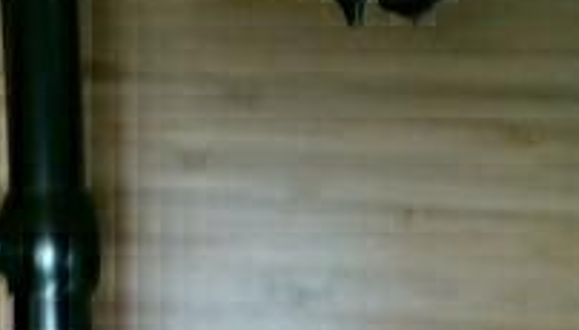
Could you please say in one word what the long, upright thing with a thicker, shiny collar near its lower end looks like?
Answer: Pole
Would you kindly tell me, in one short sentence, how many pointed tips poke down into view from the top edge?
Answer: There are two pointed tips at the top edge.
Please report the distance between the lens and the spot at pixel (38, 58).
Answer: Along the camera's viewing axis, the spot at pixel (38, 58) is 0.240 m out.
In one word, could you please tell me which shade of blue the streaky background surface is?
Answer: Brown
